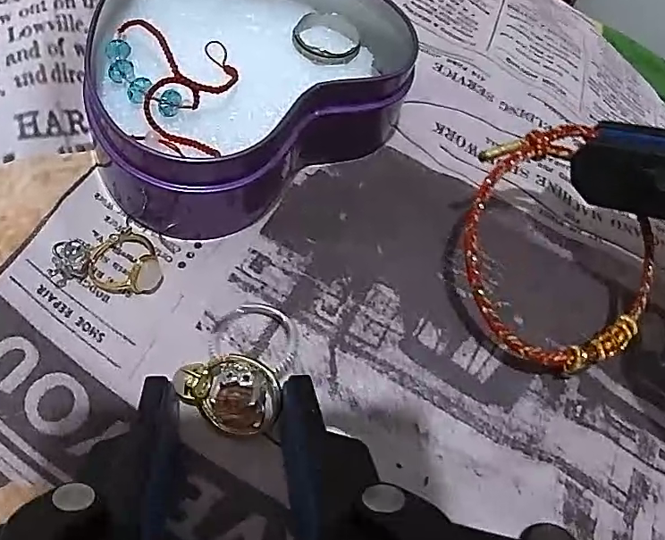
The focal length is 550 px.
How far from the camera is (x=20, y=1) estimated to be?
0.15 metres

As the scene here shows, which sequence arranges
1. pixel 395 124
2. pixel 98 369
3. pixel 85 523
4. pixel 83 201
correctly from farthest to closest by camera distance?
pixel 395 124, pixel 83 201, pixel 98 369, pixel 85 523

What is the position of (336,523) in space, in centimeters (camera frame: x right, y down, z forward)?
(0.2, 3.9, 7.9)

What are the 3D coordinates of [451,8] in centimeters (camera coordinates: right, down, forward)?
(5.6, -11.3, 21.8)

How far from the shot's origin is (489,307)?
14.1cm

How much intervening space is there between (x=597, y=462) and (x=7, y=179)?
18.2 cm

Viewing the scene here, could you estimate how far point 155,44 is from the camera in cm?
14.9

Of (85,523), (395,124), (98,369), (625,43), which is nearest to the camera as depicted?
(85,523)

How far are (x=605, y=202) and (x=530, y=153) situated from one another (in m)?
0.03

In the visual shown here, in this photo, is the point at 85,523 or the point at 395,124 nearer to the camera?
the point at 85,523

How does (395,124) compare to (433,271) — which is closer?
(433,271)

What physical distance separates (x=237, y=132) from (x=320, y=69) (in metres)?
0.04

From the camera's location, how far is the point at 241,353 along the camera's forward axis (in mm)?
130

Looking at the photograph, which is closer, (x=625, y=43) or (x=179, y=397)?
(x=179, y=397)

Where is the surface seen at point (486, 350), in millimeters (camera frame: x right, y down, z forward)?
(41, 21, 139)

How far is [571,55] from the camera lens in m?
0.22

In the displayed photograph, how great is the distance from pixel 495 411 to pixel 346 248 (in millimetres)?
59

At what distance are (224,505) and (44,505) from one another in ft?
0.16

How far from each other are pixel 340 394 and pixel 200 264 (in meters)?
0.05

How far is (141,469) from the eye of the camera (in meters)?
0.09

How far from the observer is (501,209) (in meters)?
0.17

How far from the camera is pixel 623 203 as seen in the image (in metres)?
0.13

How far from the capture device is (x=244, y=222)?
14.8 centimetres
